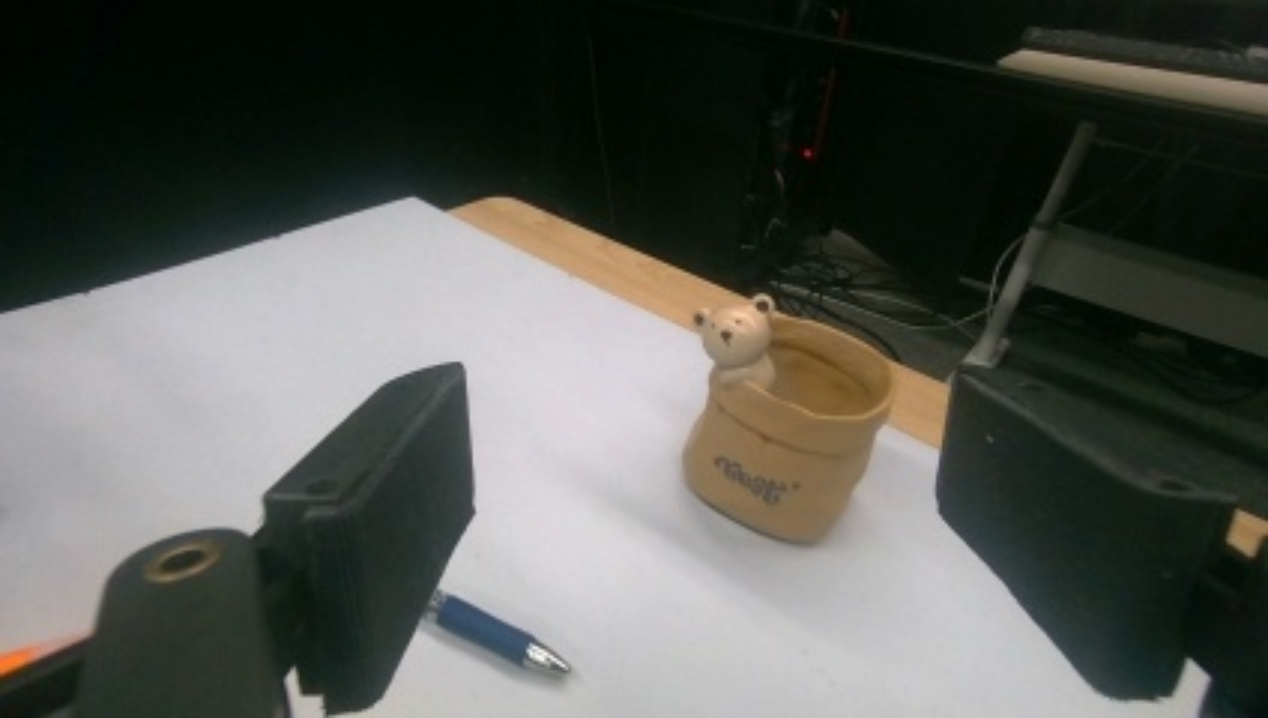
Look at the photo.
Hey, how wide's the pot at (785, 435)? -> 7.4 cm
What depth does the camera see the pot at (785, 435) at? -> 26.0 cm
